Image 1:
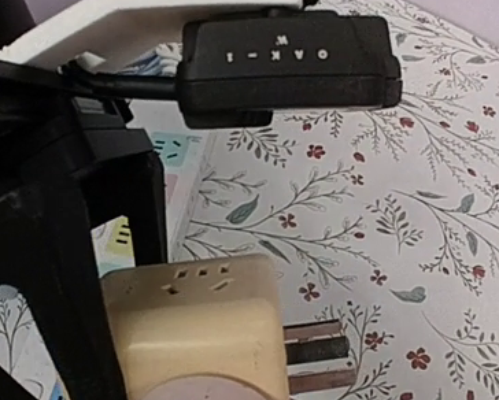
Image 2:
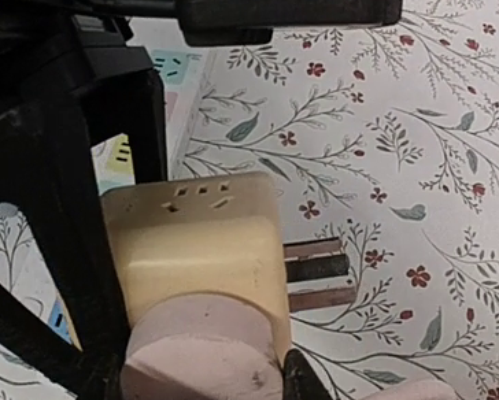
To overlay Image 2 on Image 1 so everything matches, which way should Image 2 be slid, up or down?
Down.
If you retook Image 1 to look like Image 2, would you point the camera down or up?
Down.
